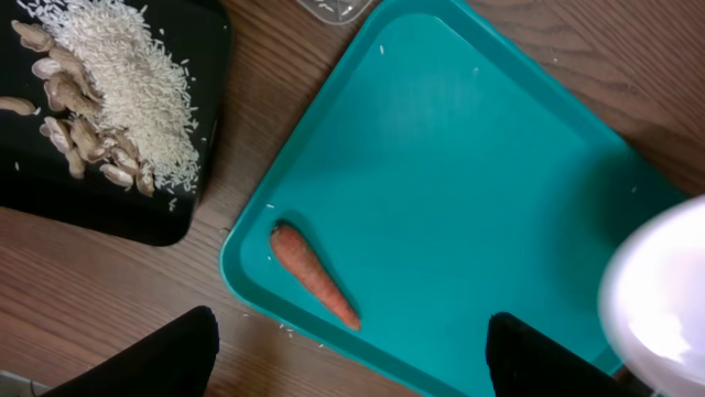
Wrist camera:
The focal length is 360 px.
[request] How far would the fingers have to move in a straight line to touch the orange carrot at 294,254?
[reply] 20.5 centimetres
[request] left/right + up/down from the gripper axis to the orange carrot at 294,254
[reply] 4.8 centimetres left and 9.8 centimetres down
